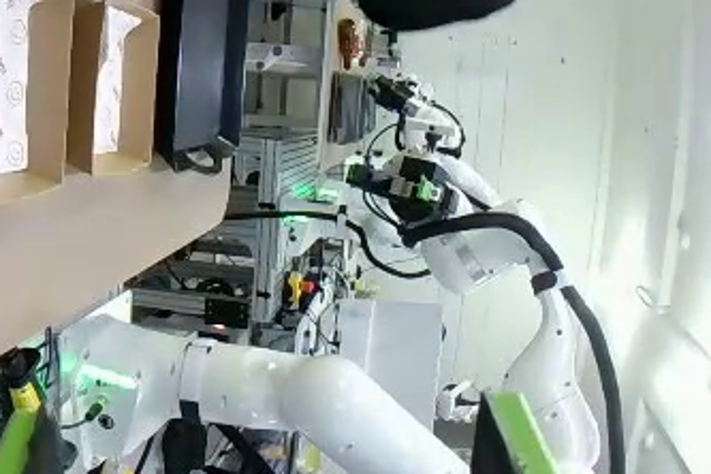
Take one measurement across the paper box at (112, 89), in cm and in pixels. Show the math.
Real span ≈ 15.4 cm
Edge pixels: (107, 174), (118, 2)
Span in the image = √((118 - 107)² + (174 - 2)²) = 172 px
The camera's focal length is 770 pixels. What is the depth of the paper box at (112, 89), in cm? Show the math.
Depth = focal length · real span / span in the image = 770 · 15.4 / 172 = 68.9 cm
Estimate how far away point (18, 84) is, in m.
0.537
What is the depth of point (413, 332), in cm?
297.7
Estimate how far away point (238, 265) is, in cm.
262.5
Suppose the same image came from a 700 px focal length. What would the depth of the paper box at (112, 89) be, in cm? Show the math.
Depth = focal length · real span / span in the image = 700 · 15.4 / 172 = 62.7 cm
